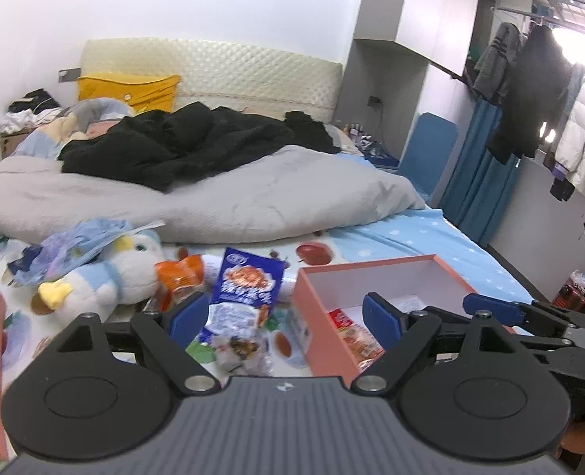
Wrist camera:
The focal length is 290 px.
1. What's the range from the camera to the point at <264, 31>?
63.1 inches
2. What's the camera depth reading for the point at <226, 239>?
25.1 inches
3. How much distance separates the camera from the point at <454, 282>?
21.1 inches
4. depth of the point at <301, 143>
57.7 inches
5. Determine the additional camera distance of the point at <318, 16> over the point at <491, 77>.
18.6 inches
6. From this vantage point, how far off is the point at <226, 120>?
39.8 inches
